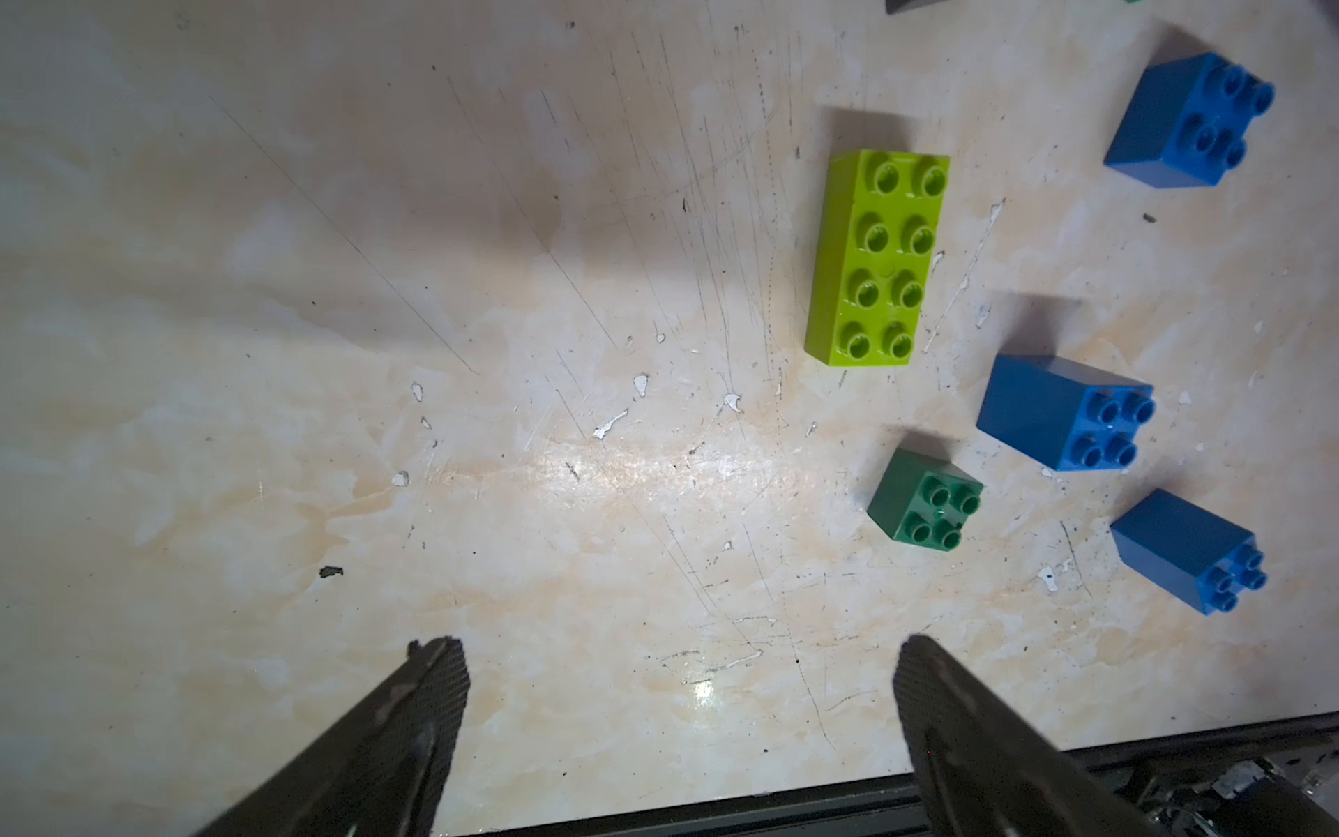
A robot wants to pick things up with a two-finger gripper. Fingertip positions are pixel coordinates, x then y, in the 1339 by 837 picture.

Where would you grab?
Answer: [[795, 377], [945, 139]]

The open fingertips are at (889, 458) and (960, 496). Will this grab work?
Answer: Yes

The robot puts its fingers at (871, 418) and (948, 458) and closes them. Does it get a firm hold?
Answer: No

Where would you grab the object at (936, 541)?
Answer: [[906, 571], [925, 400]]

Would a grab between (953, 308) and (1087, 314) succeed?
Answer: No

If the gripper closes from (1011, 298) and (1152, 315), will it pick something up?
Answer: No

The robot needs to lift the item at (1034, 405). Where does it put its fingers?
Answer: [[1029, 468], [1055, 327]]

